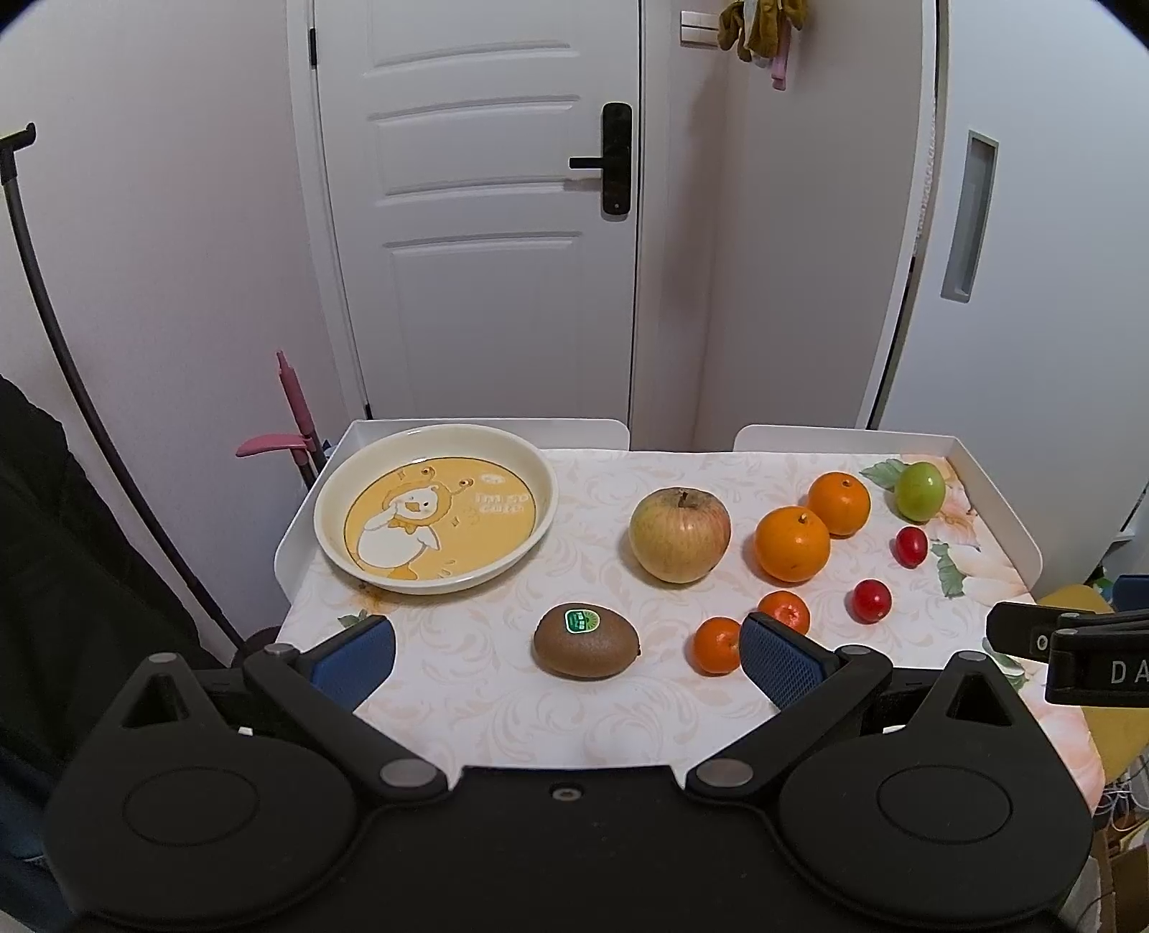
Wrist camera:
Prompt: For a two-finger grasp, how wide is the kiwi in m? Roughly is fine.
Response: 0.07 meters

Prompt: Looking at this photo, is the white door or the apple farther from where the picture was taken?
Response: the white door

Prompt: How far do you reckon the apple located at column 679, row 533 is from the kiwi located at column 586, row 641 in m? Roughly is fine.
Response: 0.10 meters

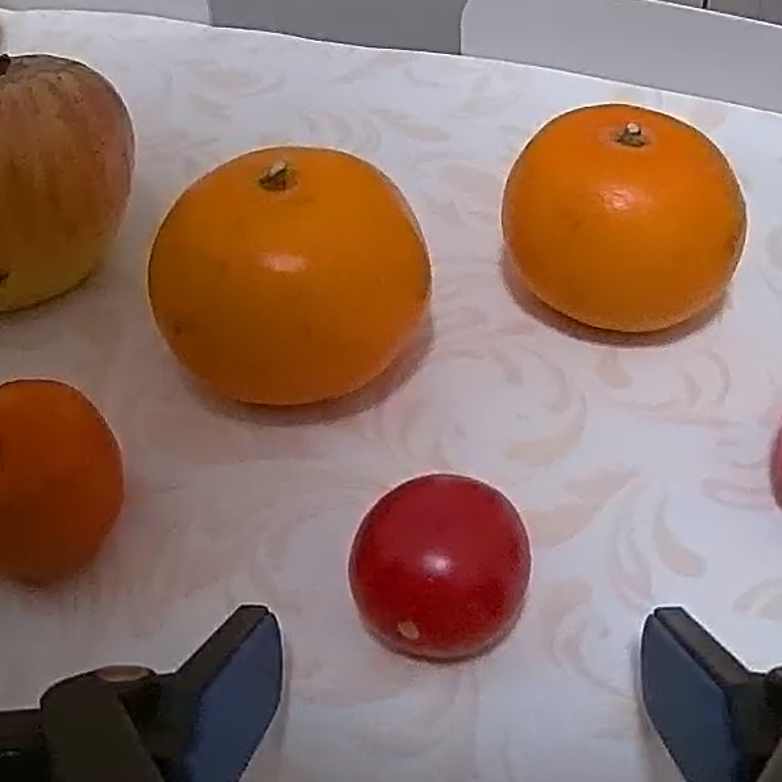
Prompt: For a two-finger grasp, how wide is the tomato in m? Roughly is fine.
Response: 0.03 meters

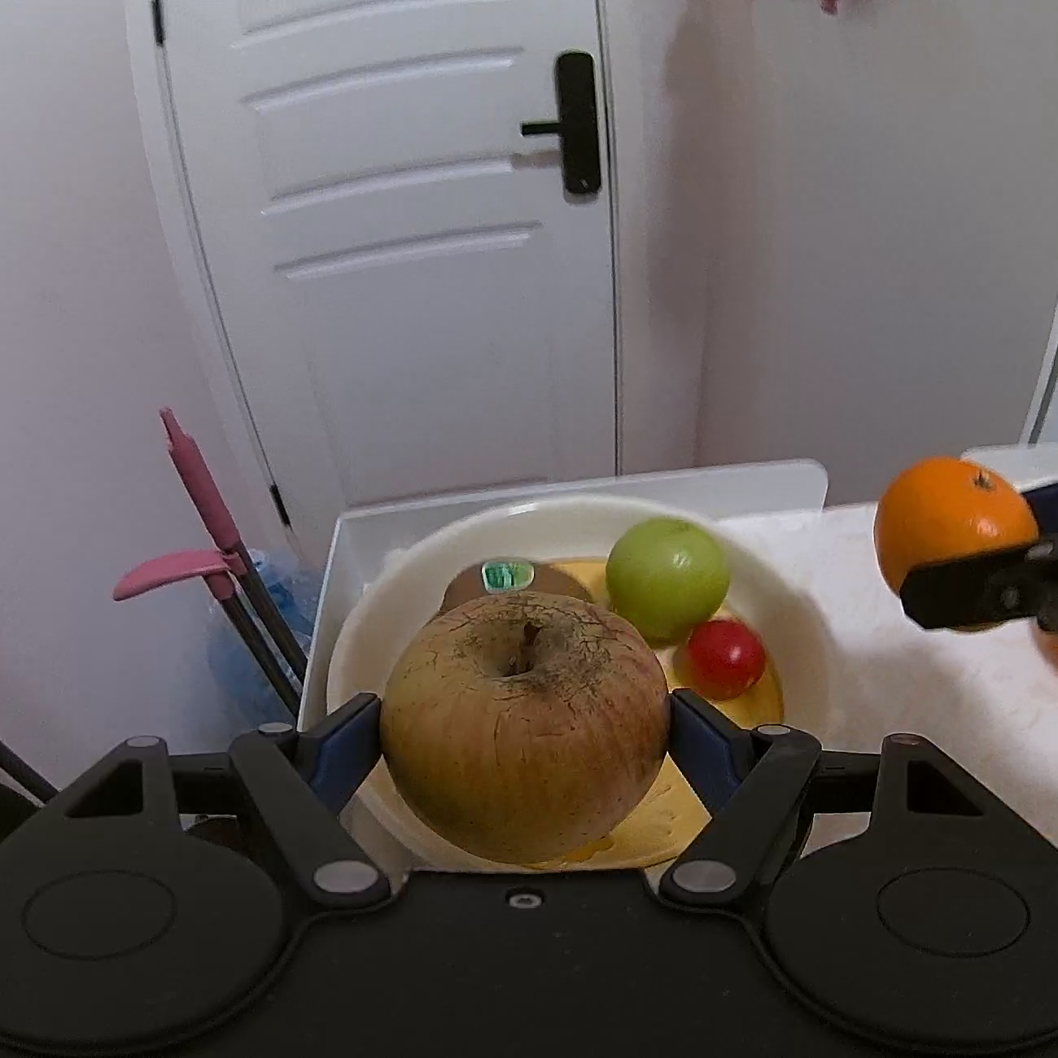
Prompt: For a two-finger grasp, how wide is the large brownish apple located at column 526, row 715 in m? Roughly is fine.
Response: 0.06 meters

